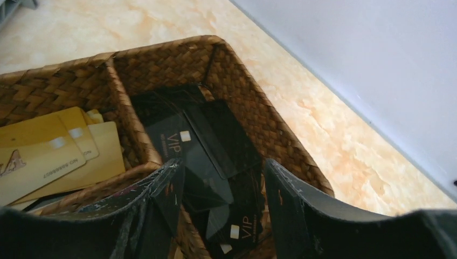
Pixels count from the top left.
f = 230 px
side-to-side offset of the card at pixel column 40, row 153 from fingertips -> Left by 5.7 inches
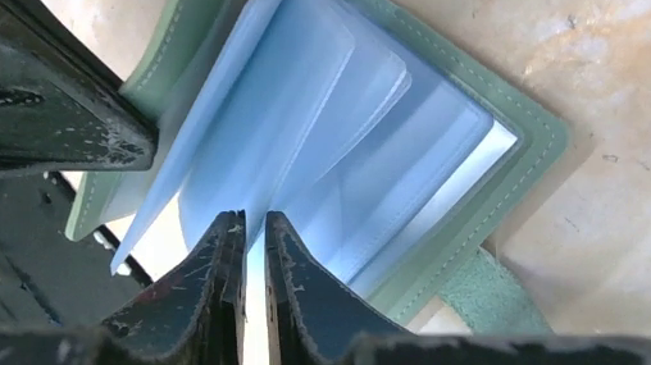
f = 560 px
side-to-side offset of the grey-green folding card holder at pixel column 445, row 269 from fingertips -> Right by 2.2 inches
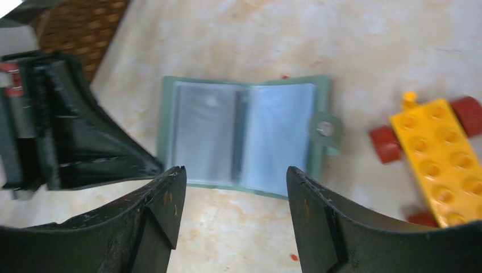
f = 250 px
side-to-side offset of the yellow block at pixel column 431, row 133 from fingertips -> Right by 4.8 inches
